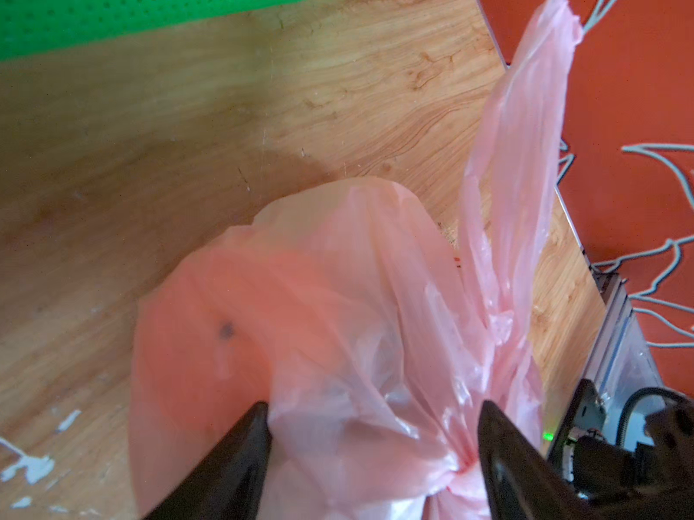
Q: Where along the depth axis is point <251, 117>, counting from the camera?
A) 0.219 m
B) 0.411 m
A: A
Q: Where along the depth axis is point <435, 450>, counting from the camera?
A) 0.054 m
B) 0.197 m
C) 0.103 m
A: C
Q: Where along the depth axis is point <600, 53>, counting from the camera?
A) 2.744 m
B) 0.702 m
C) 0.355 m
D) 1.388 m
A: C
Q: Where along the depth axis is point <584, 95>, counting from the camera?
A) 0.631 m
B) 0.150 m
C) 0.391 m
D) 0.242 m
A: C
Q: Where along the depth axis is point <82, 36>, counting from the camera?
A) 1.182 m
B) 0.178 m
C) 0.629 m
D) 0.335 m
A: B
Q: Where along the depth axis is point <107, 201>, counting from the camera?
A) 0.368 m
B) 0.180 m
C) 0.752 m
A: B
